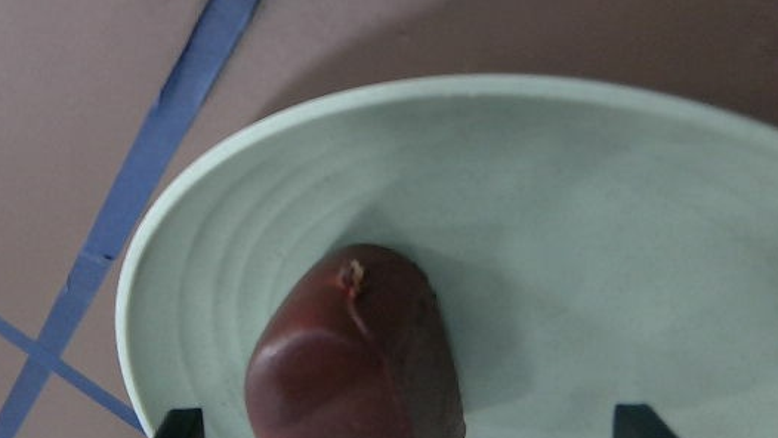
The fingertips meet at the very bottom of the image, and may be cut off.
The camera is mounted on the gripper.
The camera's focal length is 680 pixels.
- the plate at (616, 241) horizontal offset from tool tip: 4 cm to the right
